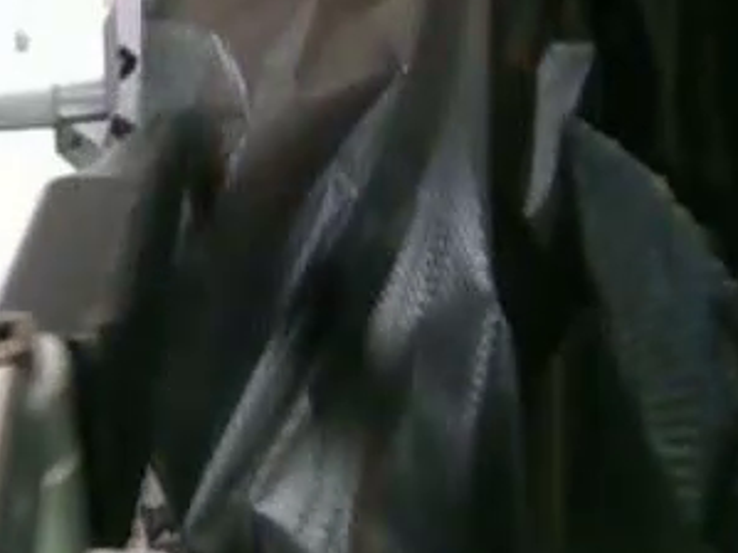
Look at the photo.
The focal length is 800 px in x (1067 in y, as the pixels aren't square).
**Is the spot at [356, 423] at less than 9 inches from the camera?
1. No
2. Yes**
2. Yes

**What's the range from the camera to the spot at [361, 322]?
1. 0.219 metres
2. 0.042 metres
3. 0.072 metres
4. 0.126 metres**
4. 0.126 metres

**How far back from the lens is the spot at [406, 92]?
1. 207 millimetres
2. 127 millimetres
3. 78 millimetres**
2. 127 millimetres

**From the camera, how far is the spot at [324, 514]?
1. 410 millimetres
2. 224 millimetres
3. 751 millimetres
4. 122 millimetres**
4. 122 millimetres

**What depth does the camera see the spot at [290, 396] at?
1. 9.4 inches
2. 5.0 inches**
2. 5.0 inches

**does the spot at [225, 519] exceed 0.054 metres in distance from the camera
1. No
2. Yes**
2. Yes

